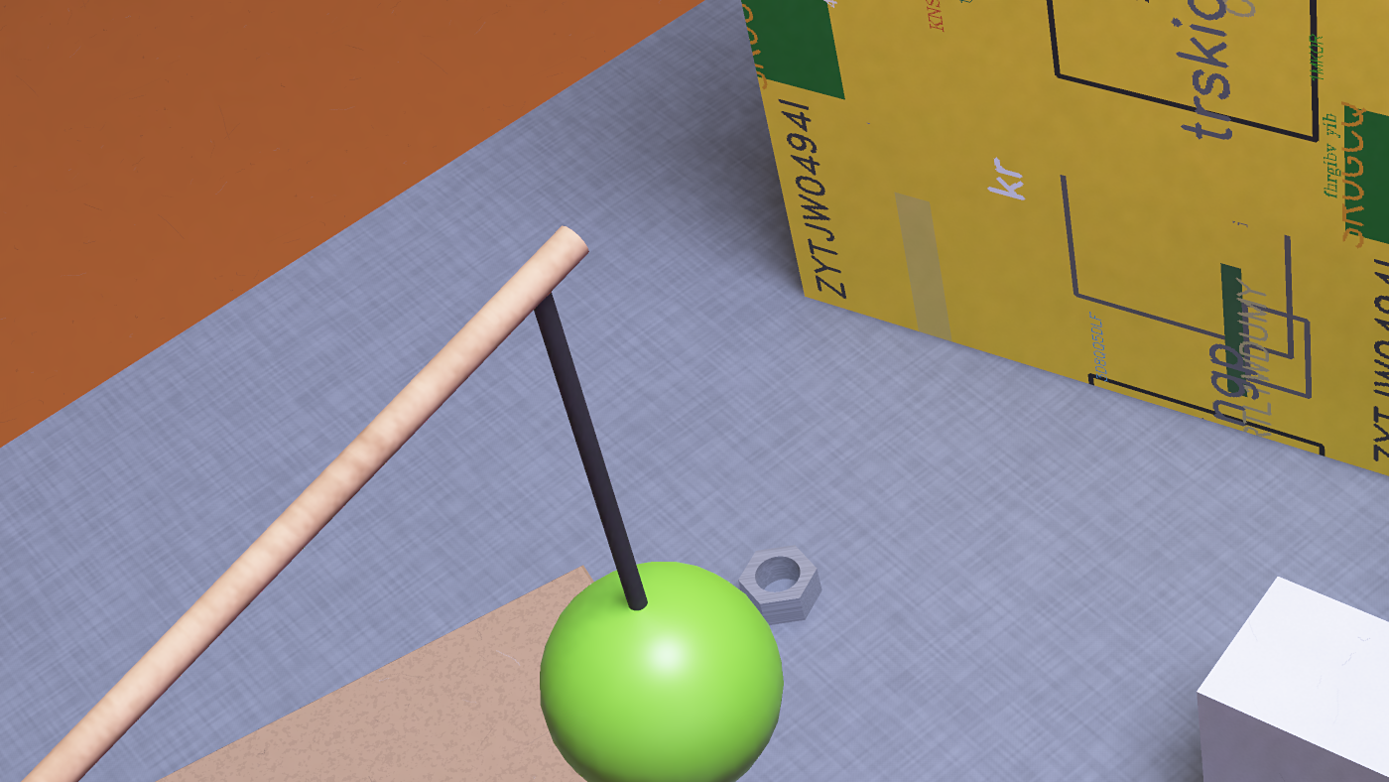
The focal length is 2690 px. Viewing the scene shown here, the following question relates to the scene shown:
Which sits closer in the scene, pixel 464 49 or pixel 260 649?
pixel 260 649

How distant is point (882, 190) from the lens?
0.778 meters

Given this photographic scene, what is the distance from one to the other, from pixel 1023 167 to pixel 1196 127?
0.061 metres

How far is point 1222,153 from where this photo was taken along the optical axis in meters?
0.691

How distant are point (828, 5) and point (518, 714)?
0.211 m

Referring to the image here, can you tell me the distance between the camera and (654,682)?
1.378ft

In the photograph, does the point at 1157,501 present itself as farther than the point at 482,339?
Yes

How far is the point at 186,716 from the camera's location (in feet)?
2.518

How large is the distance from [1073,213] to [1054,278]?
3.0 cm

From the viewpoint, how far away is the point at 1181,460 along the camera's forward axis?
76.5 cm

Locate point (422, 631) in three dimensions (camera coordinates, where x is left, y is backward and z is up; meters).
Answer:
(0.078, -0.773, -0.069)

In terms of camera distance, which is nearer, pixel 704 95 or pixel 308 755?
pixel 308 755

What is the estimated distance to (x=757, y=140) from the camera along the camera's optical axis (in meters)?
0.891

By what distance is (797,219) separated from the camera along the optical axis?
0.810 metres

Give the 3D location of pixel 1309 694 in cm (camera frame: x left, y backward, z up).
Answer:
(-14.3, -62.9, -7.1)

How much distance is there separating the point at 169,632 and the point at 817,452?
1.482ft

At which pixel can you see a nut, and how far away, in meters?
[777, 570], 0.759 meters

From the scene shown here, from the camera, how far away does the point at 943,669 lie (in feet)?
2.397
